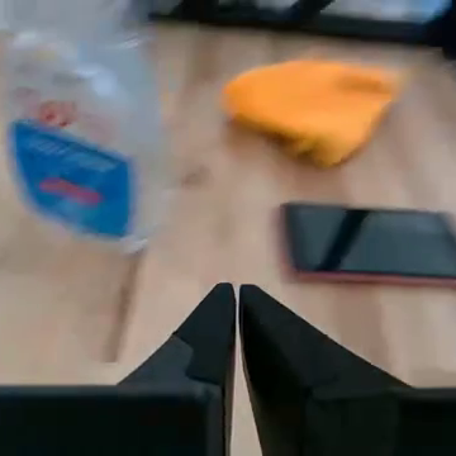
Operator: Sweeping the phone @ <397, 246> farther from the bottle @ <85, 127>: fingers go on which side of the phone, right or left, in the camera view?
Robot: left
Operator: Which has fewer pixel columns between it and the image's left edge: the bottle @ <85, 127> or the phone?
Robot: the bottle
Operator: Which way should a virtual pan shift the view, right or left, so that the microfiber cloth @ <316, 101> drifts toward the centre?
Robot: right
